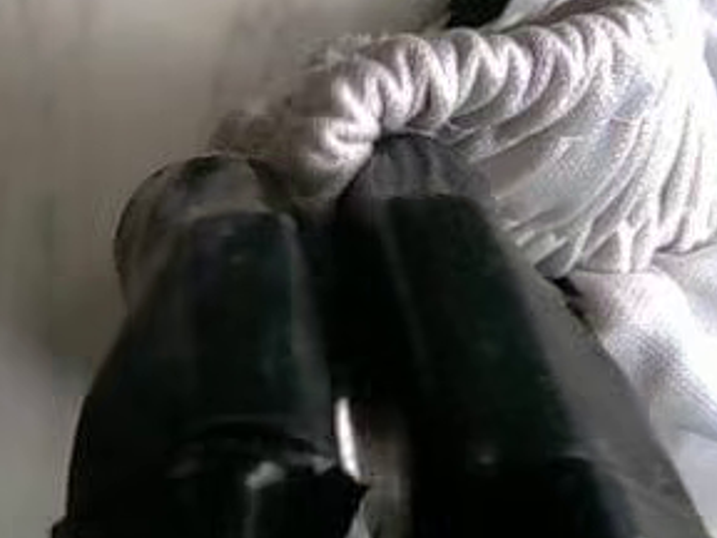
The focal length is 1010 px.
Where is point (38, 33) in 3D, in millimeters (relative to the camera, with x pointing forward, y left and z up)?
(312, 104, 77)

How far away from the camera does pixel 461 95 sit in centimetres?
10.1

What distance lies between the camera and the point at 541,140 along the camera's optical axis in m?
0.12

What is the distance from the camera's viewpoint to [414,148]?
3.50 inches

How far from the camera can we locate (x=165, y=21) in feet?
1.01

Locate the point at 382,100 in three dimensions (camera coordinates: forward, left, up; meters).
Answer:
(0.094, -0.002, 0.016)

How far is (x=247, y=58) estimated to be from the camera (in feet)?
0.98

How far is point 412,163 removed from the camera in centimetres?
8.6

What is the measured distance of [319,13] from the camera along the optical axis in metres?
0.30

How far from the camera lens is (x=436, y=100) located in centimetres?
9.7

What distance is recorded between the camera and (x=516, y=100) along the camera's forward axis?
10.7 cm
